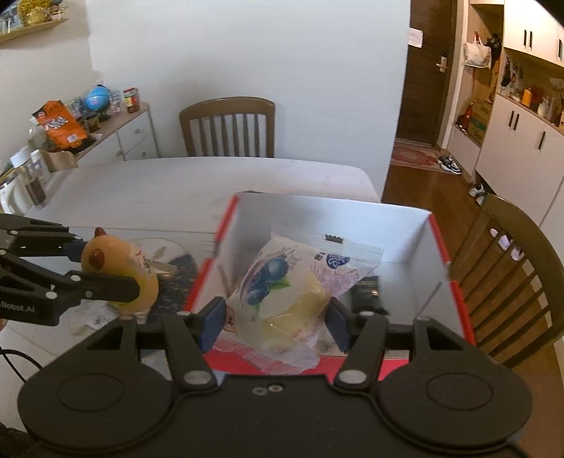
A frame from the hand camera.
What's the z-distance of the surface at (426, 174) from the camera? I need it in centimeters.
200.6 cm
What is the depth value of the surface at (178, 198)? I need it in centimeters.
53.7 cm
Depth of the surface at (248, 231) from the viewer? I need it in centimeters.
38.2 cm
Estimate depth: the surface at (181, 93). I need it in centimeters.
108.7 cm
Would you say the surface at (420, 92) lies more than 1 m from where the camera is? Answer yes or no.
yes
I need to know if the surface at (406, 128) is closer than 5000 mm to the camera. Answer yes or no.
yes
